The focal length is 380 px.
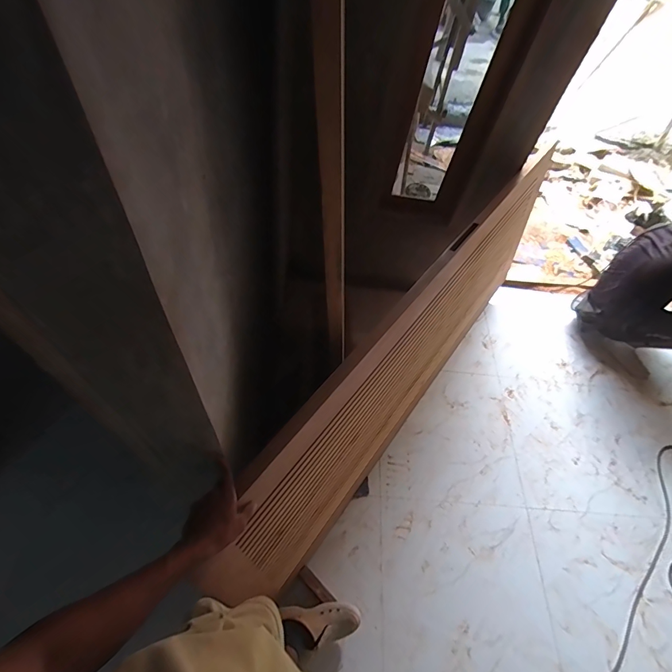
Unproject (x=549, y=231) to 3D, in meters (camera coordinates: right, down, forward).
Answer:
(1.299, -0.633, 2.307)

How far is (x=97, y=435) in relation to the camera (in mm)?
1285

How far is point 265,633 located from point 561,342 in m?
1.834

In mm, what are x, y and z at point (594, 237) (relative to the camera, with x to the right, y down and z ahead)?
(1548, -589, 2273)

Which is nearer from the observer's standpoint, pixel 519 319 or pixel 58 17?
pixel 58 17

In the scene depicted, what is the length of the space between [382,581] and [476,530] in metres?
0.384

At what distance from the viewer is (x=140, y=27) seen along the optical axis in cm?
24.2

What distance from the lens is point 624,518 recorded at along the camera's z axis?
1.437 meters

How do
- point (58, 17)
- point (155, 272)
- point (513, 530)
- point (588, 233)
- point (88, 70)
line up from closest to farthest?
point (58, 17) → point (88, 70) → point (155, 272) → point (513, 530) → point (588, 233)

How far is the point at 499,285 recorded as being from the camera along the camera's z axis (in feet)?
6.478

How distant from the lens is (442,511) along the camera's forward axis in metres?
1.402

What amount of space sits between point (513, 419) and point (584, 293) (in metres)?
0.799

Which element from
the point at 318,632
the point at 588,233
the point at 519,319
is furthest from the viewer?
the point at 588,233

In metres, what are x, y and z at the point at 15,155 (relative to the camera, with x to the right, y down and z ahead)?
(-0.226, -0.127, 0.268)

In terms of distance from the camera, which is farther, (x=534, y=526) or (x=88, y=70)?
(x=534, y=526)

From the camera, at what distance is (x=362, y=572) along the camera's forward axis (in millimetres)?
1273

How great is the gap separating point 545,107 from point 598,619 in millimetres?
1685

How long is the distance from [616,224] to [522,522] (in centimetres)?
195.1

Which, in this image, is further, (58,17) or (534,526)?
(534,526)

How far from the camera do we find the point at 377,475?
1.458 metres

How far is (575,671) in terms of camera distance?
46.03 inches

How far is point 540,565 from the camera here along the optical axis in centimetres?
132.4

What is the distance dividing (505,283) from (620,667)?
1572 mm
